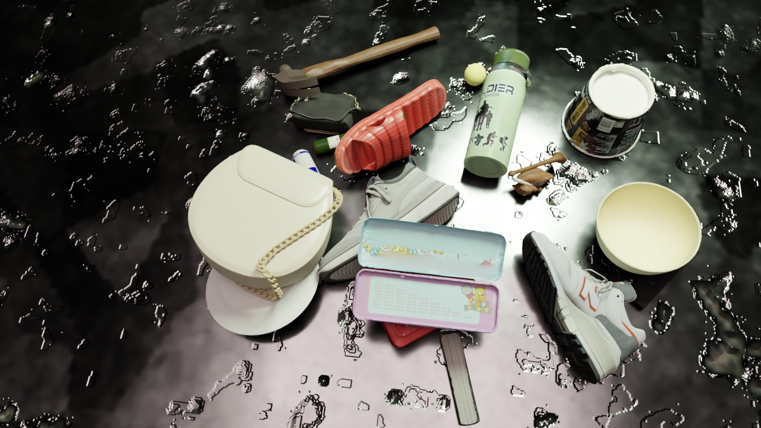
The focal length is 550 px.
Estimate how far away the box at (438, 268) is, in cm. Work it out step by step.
Edge pixels: (357, 258), (501, 275)
Real size across the view ≈ 20.7 cm
Size in pixels = sqrt((501 - 357)^2 + (275 - 258)^2) = 145 px
Distance from the camera = focal length * real size / size in pixels = 550 * 20.7 / 145 = 78.5 cm
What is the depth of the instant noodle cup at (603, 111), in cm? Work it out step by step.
Edge pixels: (627, 64), (588, 155)
Real size across the view ≈ 16.8 cm
Size in pixels = sqrt((627 - 588)^2 + (155 - 64)^2) = 99 px
Distance from the camera = focal length * real size / size in pixels = 550 * 16.8 / 99 = 93.3 cm
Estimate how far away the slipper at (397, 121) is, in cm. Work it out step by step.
Edge pixels: (336, 167), (446, 101)
Real size across the view ≈ 21.9 cm
Size in pixels = sqrt((446 - 336)^2 + (167 - 101)^2) = 128 px
Distance from the camera = focal length * real size / size in pixels = 550 * 21.9 / 128 = 94.1 cm
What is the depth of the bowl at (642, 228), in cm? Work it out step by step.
Edge pixels: (595, 228), (701, 228)
Real size across the view ≈ 16.6 cm
Size in pixels = 701 - 595 = 106 px
Distance from the camera = focal length * real size / size in pixels = 550 * 16.6 / 106 = 86.1 cm
